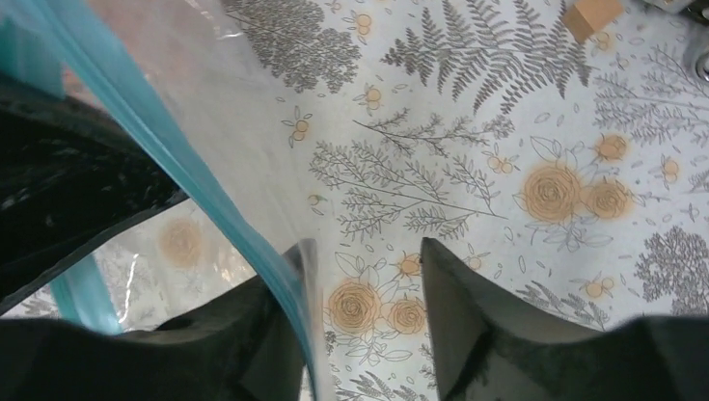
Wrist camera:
In the actual world, the spot at pixel [272, 288] is how far from the spot at pixel [610, 273] in m? Answer in JSON.
Answer:
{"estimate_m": 0.292}
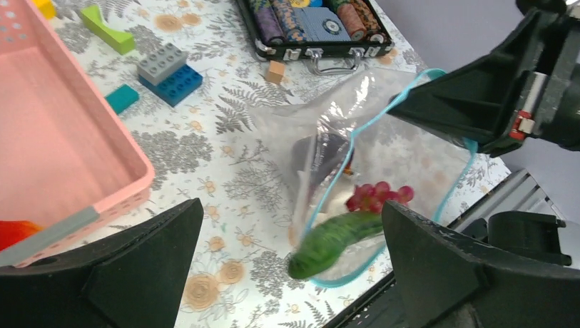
In the actual world, the spot at pixel [208, 209] is how far from the spot at pixel [546, 31] in m? Answer in JSON.
Answer:
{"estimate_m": 0.375}
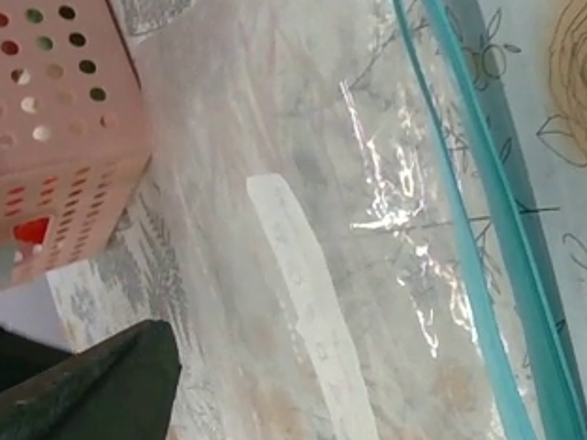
In the actual world, the spot at pixel [405, 10] is how far from the spot at pixel [79, 196] in m? Answer in JSON.
Answer:
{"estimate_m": 0.265}
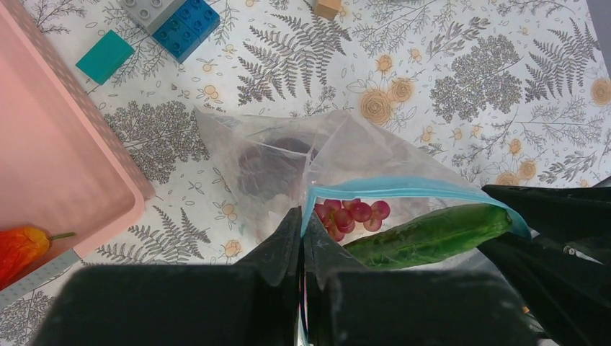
In the actual world, the spot at pixel [382, 259] is how far from the spot at pixel [350, 101] in m? Answer in JSON.
Answer:
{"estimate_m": 0.221}
